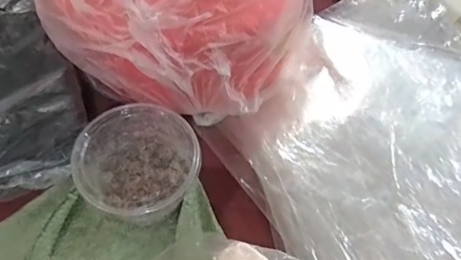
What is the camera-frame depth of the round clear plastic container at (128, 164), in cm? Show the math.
Opposite edges: (70, 163), (201, 163)
Real size across the line of sight ≈ 13.3 cm
Size in pixels = 201 - 70 = 131 px
Focal length ≈ 390 px
Depth = focal length × real size / size in pixels = 390 × 13.3 / 131 = 39.6 cm
